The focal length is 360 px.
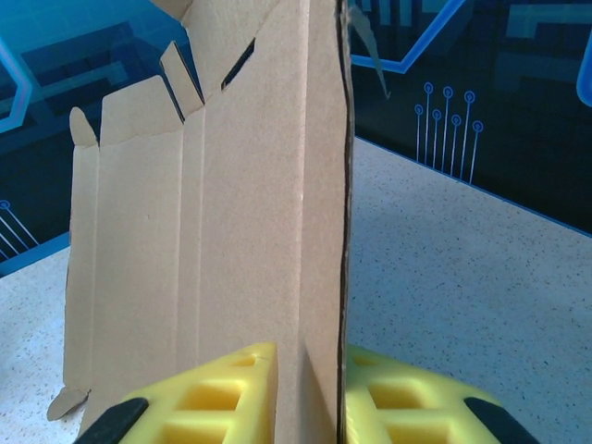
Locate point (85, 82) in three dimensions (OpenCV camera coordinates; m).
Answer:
(-0.367, -0.248, 0.622)

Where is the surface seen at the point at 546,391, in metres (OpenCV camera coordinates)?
(0.216, 0.144, 0.311)

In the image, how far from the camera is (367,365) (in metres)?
0.076

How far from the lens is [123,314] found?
0.336 metres

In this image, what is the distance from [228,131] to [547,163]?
442mm

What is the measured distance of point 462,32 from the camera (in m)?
0.472

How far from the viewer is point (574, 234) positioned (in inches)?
17.19

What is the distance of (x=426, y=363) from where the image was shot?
1.157 ft

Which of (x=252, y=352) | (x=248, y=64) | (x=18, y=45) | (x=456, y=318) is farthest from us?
(x=18, y=45)

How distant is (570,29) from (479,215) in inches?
8.99

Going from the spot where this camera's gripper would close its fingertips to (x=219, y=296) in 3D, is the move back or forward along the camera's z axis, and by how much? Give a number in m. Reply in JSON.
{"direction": "forward", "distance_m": 0.104}

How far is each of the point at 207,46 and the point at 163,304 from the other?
0.631 ft

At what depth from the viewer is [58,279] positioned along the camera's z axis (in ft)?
1.893

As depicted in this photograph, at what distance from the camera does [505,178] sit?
517mm

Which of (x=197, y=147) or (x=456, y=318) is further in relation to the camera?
(x=456, y=318)

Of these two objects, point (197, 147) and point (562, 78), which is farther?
point (562, 78)

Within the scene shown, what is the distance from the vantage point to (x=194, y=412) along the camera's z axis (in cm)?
6.0

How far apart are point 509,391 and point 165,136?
0.373 metres

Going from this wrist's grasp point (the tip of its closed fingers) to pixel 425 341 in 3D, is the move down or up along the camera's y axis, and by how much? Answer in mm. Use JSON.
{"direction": "down", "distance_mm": 84}

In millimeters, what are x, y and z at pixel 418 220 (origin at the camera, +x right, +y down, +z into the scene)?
(172, -7, 513)

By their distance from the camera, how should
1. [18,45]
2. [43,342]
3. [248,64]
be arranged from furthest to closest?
[18,45], [43,342], [248,64]

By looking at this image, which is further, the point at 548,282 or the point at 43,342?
the point at 43,342

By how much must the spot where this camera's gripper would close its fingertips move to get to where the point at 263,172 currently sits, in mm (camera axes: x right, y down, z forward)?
(-15, -56, 51)

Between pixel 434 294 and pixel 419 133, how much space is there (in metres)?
0.317

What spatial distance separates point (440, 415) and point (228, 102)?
0.173 meters

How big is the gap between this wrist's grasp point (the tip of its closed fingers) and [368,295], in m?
0.350

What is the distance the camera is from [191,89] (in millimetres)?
256
